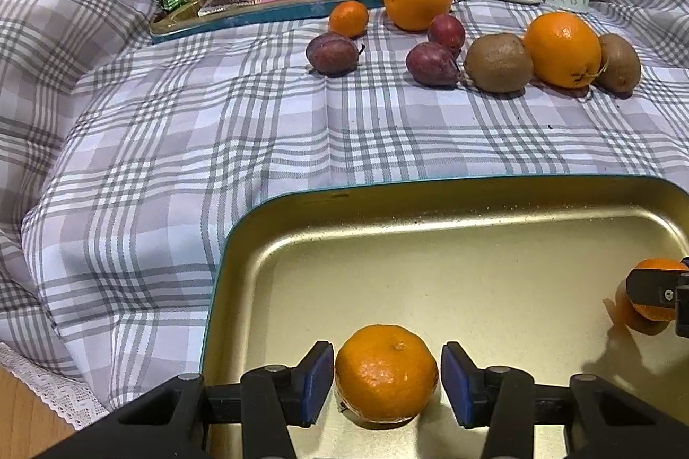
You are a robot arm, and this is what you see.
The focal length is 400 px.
How wide is the mandarin from the gripper's point of view? Roughly 4.3 cm.
How do the mandarin and the gold tray compare, which is closer to the camera? The mandarin.
